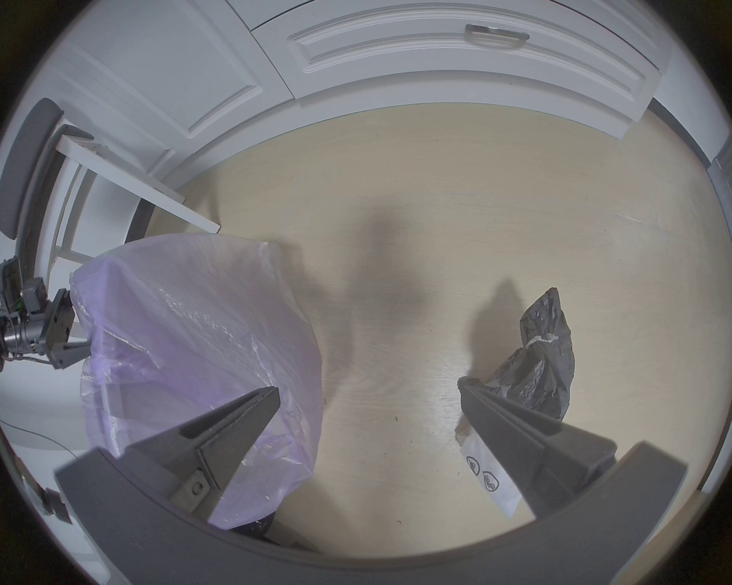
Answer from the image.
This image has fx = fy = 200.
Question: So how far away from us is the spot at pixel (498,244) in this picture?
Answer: Around 0.232 m

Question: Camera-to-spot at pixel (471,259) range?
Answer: Around 0.239 m

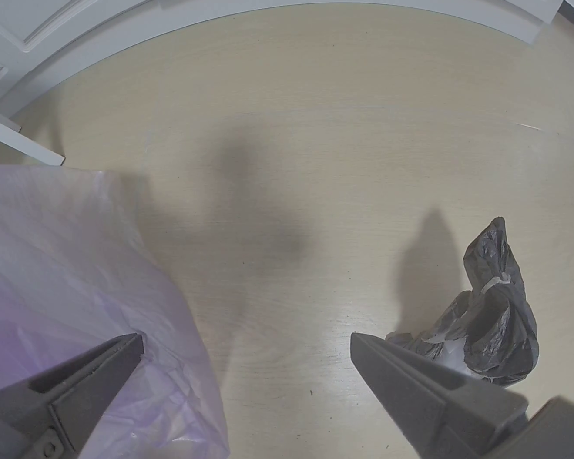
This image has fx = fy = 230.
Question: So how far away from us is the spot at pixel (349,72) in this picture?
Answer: Around 0.271 m

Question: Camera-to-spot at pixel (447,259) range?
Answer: Around 0.220 m

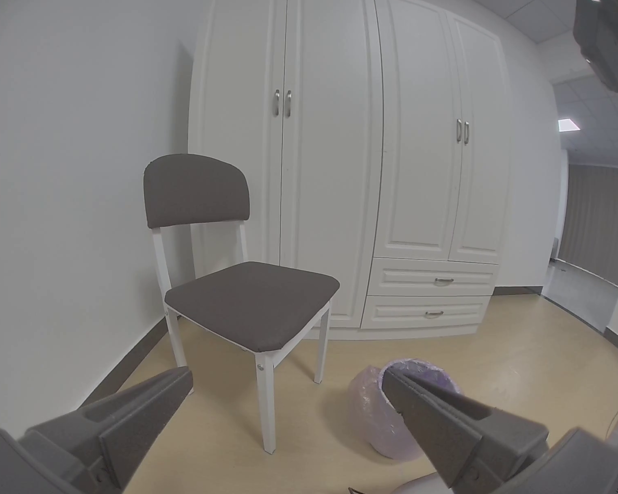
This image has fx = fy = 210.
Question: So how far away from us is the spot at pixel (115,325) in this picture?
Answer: Around 0.571 m

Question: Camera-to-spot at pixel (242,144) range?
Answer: Around 0.776 m

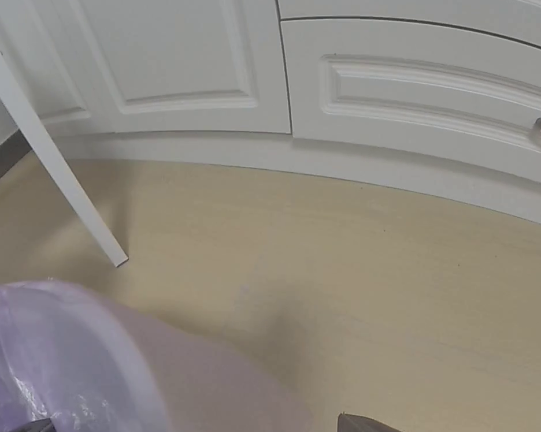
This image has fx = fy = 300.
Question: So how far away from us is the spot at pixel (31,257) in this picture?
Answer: Around 0.488 m

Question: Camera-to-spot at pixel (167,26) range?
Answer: Around 0.425 m

